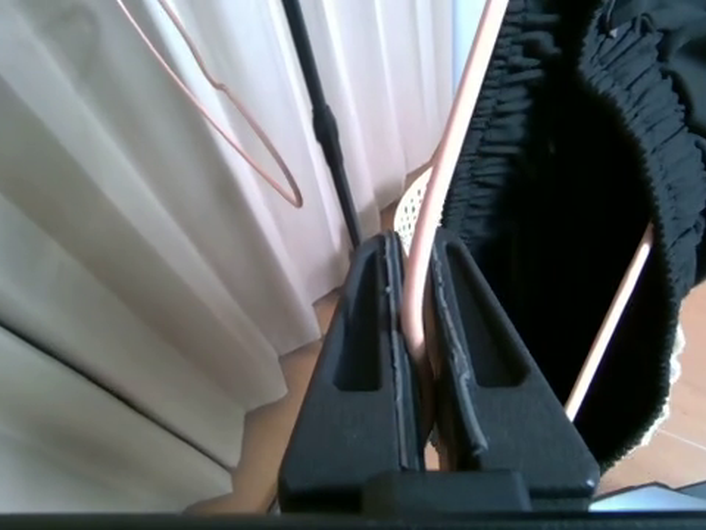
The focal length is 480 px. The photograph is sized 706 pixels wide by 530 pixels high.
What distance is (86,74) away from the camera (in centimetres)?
63.3

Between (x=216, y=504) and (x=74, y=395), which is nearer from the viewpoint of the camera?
(x=74, y=395)

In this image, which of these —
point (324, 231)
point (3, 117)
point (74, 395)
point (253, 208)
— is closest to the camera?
point (3, 117)

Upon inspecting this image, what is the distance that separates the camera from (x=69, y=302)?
706 mm

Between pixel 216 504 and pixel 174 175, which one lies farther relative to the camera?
pixel 216 504

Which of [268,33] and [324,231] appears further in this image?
[324,231]

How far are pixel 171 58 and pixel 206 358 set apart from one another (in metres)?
0.621

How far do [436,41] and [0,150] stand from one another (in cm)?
120.7

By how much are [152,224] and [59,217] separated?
0.150 metres

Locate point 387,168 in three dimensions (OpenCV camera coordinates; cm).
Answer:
(10.9, -30.1, 149.1)

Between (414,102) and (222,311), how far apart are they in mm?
875

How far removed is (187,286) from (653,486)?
3.020ft

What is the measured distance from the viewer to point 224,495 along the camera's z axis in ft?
3.858

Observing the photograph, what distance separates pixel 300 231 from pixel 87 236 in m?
0.524

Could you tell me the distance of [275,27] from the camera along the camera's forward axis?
2.732ft

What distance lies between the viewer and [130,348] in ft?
2.737

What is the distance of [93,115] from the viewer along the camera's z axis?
660 mm

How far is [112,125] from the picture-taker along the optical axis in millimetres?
687

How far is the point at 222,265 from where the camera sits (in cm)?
99.0

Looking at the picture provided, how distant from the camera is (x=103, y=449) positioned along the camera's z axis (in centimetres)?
83.9

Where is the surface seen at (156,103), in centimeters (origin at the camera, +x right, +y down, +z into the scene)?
(-29.3, -24.1, 72.3)

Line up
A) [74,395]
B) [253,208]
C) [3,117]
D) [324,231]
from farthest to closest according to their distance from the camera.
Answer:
[324,231]
[253,208]
[74,395]
[3,117]

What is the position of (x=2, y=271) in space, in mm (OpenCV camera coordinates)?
(-435, 8, 606)
